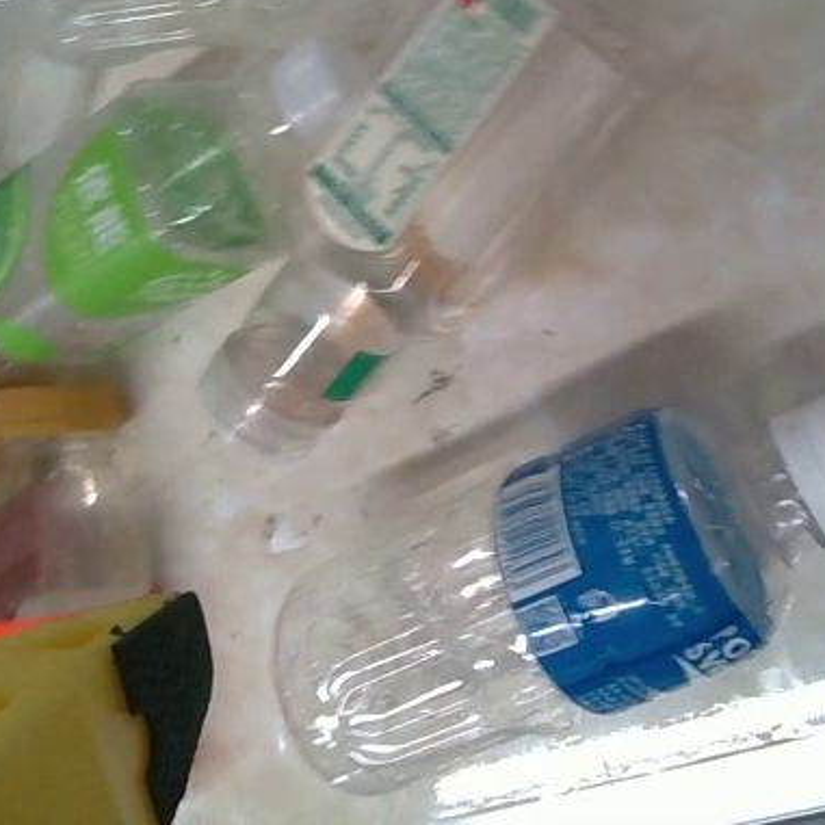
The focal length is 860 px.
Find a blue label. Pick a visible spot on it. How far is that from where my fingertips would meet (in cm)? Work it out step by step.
Where the fingertips would meet: at (547, 636), depth ≈ 9.3 cm
Blue label: at (624, 607), depth ≈ 18.2 cm
Ahead = object depth − fingertip depth = 18.2 − 9.3 = 8.9 cm
Right of the fingertips ≈ 1.7 cm
Down from the fingertips ≈ 2.7 cm
Straight-line distance = √(ahead² + right² + down²) = √(8.9² + 1.7² + 2.7²) = 9.5 cm
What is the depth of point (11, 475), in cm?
29.8
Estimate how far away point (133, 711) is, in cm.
7.8
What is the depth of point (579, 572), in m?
0.186
